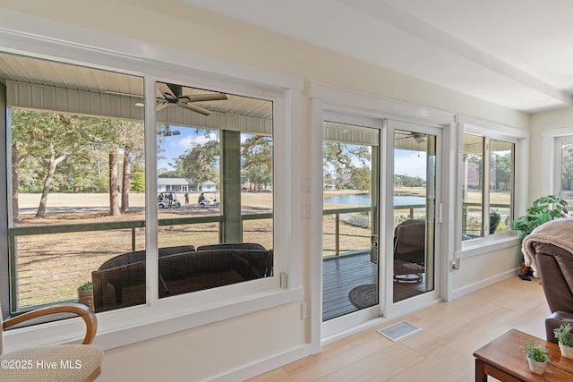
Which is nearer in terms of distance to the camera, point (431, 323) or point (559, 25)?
point (559, 25)

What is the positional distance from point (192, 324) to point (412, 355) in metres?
1.73

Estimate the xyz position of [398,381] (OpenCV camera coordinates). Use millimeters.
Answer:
(781, 1325, 1877)

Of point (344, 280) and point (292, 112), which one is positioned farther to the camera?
point (344, 280)

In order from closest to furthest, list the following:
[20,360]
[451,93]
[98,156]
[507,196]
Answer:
[20,360] < [98,156] < [451,93] < [507,196]

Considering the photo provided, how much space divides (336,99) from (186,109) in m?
1.19

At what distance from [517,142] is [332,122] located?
12.0 feet

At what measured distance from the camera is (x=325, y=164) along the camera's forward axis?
246 centimetres

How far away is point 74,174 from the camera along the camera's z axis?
2.35 meters

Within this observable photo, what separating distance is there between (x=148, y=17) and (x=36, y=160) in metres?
1.34

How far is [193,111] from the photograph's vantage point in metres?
2.00

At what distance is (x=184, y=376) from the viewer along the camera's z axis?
171cm

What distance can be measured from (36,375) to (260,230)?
4.74 feet

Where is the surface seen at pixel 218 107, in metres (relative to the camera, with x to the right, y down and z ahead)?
(-0.53, -0.65, 2.09)

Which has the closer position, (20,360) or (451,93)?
(20,360)

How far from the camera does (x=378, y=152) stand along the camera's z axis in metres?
2.72

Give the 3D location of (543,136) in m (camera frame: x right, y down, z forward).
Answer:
(3.88, -0.83, 4.09)

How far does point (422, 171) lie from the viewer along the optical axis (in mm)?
3025

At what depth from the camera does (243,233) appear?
88.5 inches

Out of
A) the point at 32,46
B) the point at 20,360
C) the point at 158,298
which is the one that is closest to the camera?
the point at 20,360

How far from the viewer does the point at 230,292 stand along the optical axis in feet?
6.42

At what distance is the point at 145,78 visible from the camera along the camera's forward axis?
1.66 meters

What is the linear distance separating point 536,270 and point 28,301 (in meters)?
3.75
